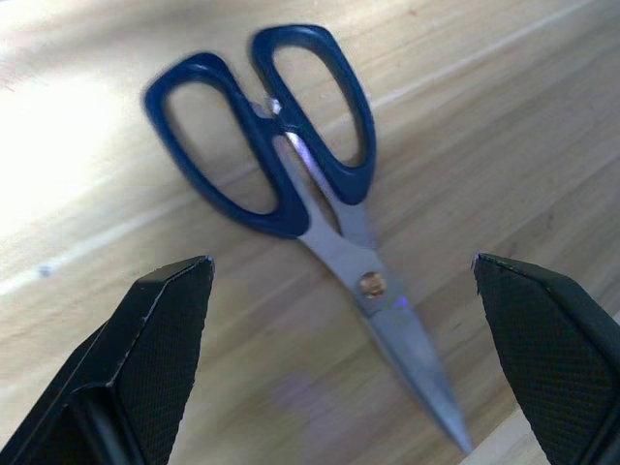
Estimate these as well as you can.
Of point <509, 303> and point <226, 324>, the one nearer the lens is point <509, 303>.
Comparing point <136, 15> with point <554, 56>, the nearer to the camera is point <136, 15>.
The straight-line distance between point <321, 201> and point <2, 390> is 12.5 cm.
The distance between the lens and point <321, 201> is 15.3 cm.
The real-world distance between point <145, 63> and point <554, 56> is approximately 20.7 cm.
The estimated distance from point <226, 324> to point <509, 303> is 9.2 cm.
